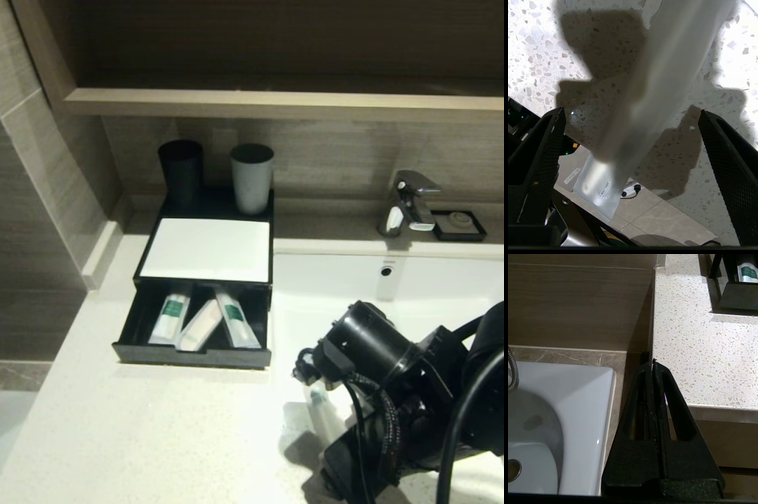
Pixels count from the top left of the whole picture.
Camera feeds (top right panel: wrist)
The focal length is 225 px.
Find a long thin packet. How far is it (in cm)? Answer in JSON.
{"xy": [664, 80], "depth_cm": 12.7}
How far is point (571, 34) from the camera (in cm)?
12.7
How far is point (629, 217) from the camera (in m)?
1.468
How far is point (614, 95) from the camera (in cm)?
14.3
